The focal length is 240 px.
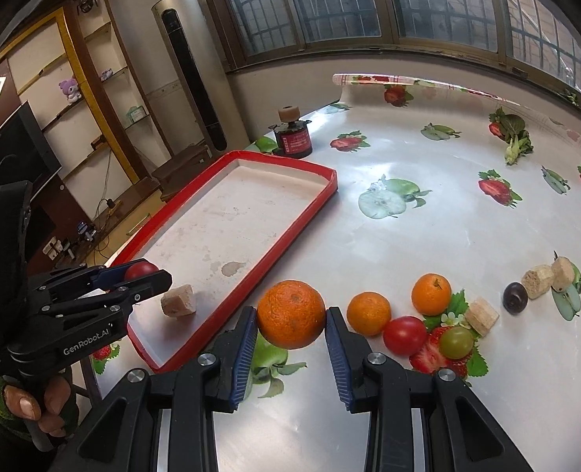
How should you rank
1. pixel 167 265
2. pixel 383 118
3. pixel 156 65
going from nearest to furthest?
pixel 167 265 < pixel 383 118 < pixel 156 65

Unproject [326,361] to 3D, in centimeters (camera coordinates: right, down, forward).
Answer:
(2.8, 9.8, 17.0)

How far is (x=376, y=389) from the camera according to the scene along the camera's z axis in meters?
0.063

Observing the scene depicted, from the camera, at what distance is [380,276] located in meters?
0.212

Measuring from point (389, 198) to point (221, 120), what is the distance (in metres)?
1.855

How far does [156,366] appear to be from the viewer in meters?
0.172

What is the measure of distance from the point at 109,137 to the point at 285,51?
1.493m

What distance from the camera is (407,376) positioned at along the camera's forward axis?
2.58 inches

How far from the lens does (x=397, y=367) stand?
0.221ft

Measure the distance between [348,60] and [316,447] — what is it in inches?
62.47

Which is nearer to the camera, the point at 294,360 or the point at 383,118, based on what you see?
the point at 294,360

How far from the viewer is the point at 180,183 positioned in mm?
1154

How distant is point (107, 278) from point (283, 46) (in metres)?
2.014

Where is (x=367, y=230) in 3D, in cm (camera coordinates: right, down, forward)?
(8.4, -0.7, 25.5)

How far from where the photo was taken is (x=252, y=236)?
0.284 metres

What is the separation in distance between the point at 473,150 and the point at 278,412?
480 millimetres

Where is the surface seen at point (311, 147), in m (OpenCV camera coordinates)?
(0.038, -0.158, 0.413)

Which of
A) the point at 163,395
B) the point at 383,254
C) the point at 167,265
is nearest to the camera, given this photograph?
the point at 163,395

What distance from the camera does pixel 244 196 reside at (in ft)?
1.122

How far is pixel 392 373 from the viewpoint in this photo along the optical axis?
0.065 metres

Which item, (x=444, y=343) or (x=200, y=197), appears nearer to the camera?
(x=444, y=343)

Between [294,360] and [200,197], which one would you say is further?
[200,197]

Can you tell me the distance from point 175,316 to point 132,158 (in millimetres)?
1982
